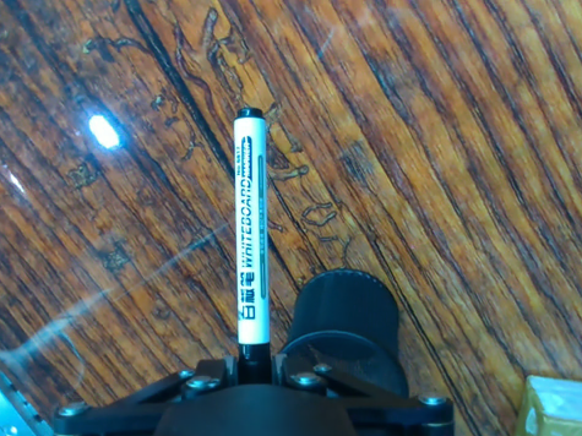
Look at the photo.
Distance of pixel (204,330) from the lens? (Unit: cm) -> Close to 47.7 centimetres.
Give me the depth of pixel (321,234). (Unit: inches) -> About 16.9 inches from the camera.
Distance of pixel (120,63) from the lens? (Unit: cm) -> Its depth is about 40.3 centimetres.
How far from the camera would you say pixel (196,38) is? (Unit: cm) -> It's about 38.9 centimetres away.
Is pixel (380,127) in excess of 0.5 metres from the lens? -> no
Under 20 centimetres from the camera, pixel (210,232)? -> no
